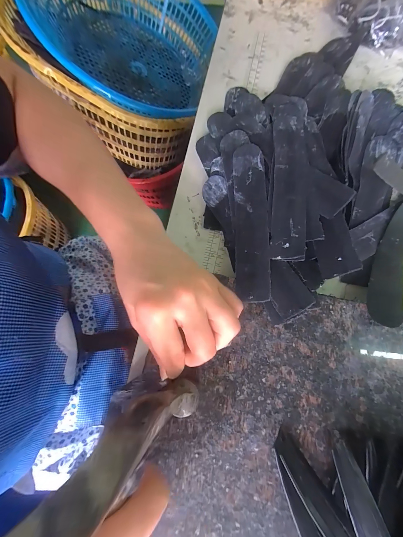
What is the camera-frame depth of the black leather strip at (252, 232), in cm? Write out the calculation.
Edge pixels: (248, 143), (254, 302)
True size across the line of sight ≈ 17.4 cm
Size in pixels = √((254 − 248)² + (302 − 143)²) = 159 px
Focal length ≈ 220 px
Depth = focal length × true size / size in pixels = 220 × 17.4 / 159 = 24.1 cm
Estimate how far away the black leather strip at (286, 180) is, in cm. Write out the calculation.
Edge pixels: (291, 100), (288, 260)
True size across the line of sight ≈ 18.2 cm
Size in pixels = √((291 − 288)² + (260 − 100)²) = 160 px
Depth = focal length × true size / size in pixels = 220 × 18.2 / 160 = 25.0 cm
